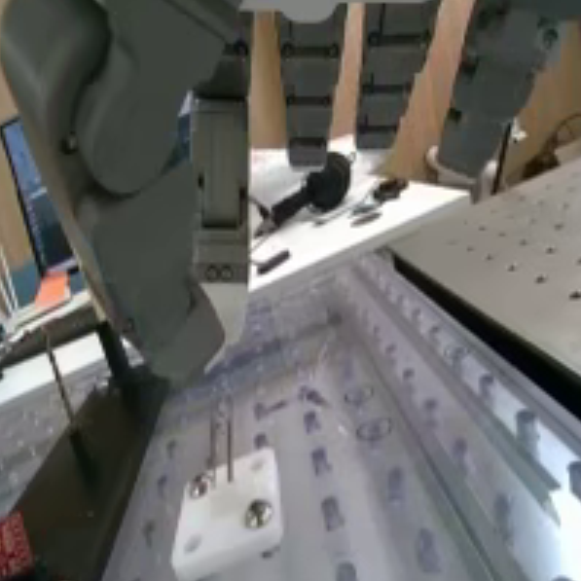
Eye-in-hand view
1. As seen in the photo, which lies farther from the camera: the small white block @ [229, 521] or the surface at [538, 109]? Tell me briefly.
The surface at [538, 109].
2. In this picture, how far from the camera is the paper clip @ [223, 439]? A rough figure will do. Tell me briefly.
0.20 m, roughly.
3. Quick one: the surface at [433, 124] nearer the lens than the surface at [258, 162]? (Y/N)
N.
